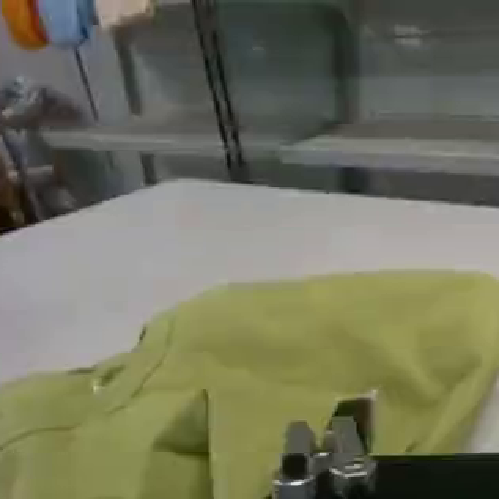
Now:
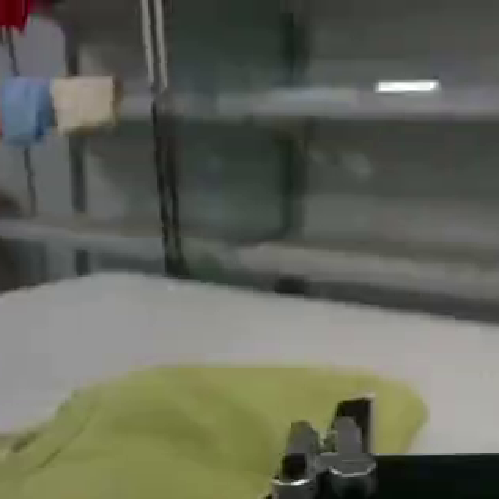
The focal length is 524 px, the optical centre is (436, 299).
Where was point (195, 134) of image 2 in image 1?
[239, 15]
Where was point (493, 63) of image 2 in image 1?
out of view
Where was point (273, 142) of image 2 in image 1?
[320, 23]
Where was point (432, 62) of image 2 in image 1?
out of view
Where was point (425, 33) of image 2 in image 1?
out of view
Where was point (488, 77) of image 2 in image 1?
out of view
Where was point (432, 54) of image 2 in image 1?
out of view
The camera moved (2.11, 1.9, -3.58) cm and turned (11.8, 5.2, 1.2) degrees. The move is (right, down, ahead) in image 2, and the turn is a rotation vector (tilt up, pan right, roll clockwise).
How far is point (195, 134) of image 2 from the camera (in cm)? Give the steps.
Same point in image 1: (239, 15)
Lens distortion: small
Corrected for the turn = (239, 15) rotated by (-11.8, -5.2, -1.2) degrees = (197, 139)
Disparity in y = 139 - 134 = 5 px, too small to triangulate
Depth by eye: about 117.2 cm
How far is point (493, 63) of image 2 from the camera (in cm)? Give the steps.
Same point in image 1: out of view, so can't triangulate
Depth by eye: about 124.9 cm
